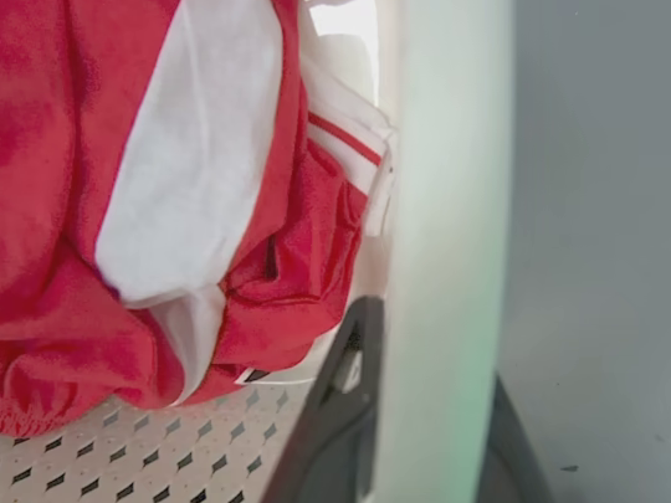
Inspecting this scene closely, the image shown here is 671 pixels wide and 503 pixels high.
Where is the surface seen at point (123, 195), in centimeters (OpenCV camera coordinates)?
(-7.4, -2.0, 22.4)

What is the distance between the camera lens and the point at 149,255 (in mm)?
228

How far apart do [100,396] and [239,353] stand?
0.052 meters

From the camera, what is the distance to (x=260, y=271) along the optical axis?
9.65 inches

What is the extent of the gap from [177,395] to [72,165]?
0.297ft

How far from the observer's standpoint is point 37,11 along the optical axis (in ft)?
0.685

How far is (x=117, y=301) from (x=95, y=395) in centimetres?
3.7

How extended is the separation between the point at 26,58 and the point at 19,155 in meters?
0.031

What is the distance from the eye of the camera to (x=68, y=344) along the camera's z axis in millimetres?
229

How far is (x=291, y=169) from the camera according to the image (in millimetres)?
238

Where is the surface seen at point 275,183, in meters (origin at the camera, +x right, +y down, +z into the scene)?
(-0.022, -0.025, 0.233)

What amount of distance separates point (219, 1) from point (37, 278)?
4.46 inches

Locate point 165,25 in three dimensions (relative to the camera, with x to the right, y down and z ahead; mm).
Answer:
(-57, -77, 217)

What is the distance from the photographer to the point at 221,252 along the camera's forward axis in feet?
0.757

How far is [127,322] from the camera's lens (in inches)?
8.96

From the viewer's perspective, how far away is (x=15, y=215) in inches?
8.44

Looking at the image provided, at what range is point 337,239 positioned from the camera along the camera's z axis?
239 millimetres

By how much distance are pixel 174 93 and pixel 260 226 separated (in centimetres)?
5.4
